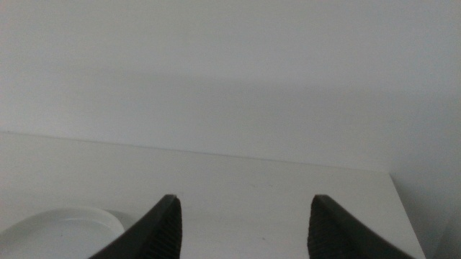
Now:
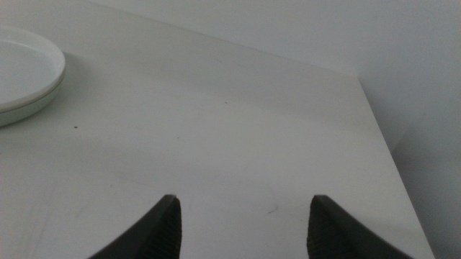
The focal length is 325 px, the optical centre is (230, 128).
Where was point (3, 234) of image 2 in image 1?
out of view
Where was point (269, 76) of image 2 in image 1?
[303, 193]
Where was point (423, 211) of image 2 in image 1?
out of view
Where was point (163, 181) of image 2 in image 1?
out of view
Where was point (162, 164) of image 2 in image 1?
out of view
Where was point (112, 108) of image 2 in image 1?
out of view
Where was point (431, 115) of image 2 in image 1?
out of view
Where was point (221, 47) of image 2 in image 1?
[255, 167]
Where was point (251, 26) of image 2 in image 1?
[279, 143]
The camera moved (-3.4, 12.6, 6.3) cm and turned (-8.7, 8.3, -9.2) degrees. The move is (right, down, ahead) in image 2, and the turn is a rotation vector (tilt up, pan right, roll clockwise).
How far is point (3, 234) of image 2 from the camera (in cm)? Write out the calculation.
In image 1: out of view, so can't triangulate
Estimated depth: about 22.9 cm
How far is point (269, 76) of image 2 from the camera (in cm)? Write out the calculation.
In image 1: (303, 193)
Lens distortion: small
Corrected for the turn = (303, 193) rotated by (8.7, -8.3, 9.2) degrees = (247, 149)
Shift in y = 149 - 76 = 73 px
Pixels from centre = 149 - 128 = 21 px
Depth = (focal length * move down - pixels from centre * move ahead) / shift = (325 * 12.6 - 21 * 6.3) / 73 = (4095 - 132.3) / 73 = 3962.7 / 73 = 54.3 cm
